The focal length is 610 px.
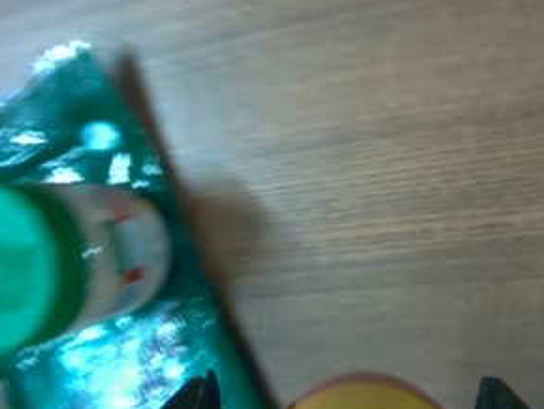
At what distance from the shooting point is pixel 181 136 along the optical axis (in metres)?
0.317

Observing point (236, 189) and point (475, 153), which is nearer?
point (475, 153)

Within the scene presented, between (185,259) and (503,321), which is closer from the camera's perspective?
(503,321)

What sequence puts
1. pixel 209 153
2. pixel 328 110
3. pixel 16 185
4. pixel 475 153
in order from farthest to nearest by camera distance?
1. pixel 209 153
2. pixel 328 110
3. pixel 475 153
4. pixel 16 185

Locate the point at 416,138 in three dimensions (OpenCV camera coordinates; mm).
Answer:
(68, -30, 276)

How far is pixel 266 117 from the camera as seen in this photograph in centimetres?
30.1

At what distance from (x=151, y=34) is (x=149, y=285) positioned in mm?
127

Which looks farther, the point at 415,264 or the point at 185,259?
the point at 185,259

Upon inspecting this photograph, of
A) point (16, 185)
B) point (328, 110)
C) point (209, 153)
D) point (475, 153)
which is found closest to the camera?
point (16, 185)

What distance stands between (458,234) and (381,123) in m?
0.063

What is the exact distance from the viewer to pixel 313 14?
0.956 ft

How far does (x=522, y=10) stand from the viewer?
0.258 metres

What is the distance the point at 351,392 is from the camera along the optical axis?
11.5cm

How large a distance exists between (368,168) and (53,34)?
0.611ft

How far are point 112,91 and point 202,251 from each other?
9.1 cm

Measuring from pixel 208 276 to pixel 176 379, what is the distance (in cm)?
5.2

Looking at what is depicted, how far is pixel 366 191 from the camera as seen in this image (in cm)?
28.6

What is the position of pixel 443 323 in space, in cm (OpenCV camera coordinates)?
(7.9, 5.5, 27.5)

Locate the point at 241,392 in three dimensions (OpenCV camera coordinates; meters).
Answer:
(-0.013, 0.090, 0.299)

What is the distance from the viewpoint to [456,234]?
0.892 feet

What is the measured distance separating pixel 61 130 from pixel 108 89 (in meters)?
0.033

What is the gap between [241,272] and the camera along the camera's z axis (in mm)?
309

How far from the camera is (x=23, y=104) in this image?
0.325 meters
